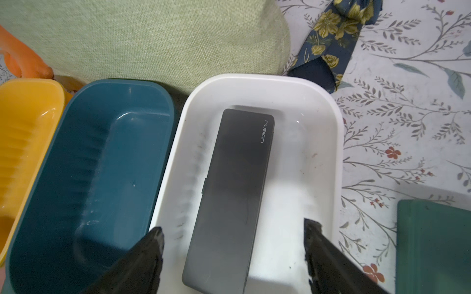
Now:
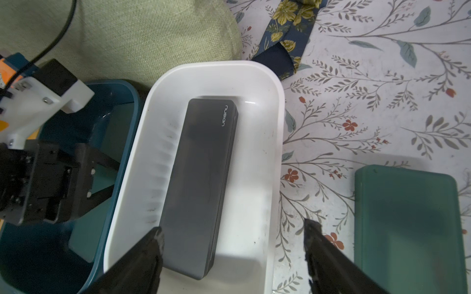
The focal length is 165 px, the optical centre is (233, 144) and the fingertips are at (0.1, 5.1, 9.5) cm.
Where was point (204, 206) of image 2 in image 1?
[240, 228]
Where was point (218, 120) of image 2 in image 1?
[257, 136]
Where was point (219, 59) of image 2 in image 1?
[265, 72]
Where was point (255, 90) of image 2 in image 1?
[301, 108]
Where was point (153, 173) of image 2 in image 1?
[184, 186]
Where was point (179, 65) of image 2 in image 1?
[221, 74]
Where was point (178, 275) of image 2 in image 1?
out of view
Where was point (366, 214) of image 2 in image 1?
[414, 251]
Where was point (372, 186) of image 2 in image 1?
[423, 223]
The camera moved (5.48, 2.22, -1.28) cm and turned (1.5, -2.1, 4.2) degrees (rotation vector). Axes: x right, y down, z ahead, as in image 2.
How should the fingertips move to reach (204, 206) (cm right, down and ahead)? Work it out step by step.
Match in image 1: (240, 228)
Lens distortion: small
Without the rotation = (240, 228) rotated by (-1.5, 2.1, -4.2) degrees = (253, 233)
Shift in x = 253 − 204 = 49 px
Pixels from centre = 253 − 233 = 20 px
Depth = (focal length × move right − pixels from centre × move ahead) / shift = (165 × 5.48 − 20 × (-1.28)) / 49 = (904.2 − (-25.6)) / 49 = 929.8 / 49 = 19.0 cm
Right of the camera ≈ -3.3 cm
Down from the camera ≈ 6.8 cm
Offset = (right, down, depth) − fingertips = (-3.3, 6.8, 19.0) − (0.1, 5.1, 9.5) = (-3.4, 1.7, 9.5) cm
Would the fingertips close on that exact spot? no
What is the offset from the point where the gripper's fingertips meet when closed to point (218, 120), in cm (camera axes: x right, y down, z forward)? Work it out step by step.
Match in image 1: (257, 136)
Lens distortion: small
Without the rotation = (257, 136) rotated by (-1.5, 2.1, -4.2) degrees = (263, 138)
Shift in x = 263 − 218 = 45 px
Pixels from centre = 263 − 233 = 30 px
Depth = (focal length × move right − pixels from centre × move ahead) / shift = (165 × 5.48 − 30 × (-1.28)) / 45 = (904.2 − (-38.4)) / 45 = 942.6 / 45 = 20.9 cm
Right of the camera ≈ -1.8 cm
Down from the camera ≈ -2.8 cm
Offset = (right, down, depth) − fingertips = (-1.8, -2.8, 20.9) − (0.1, 5.1, 9.5) = (-1.9, -7.9, 11.4) cm
Would the fingertips close on that exact spot? no
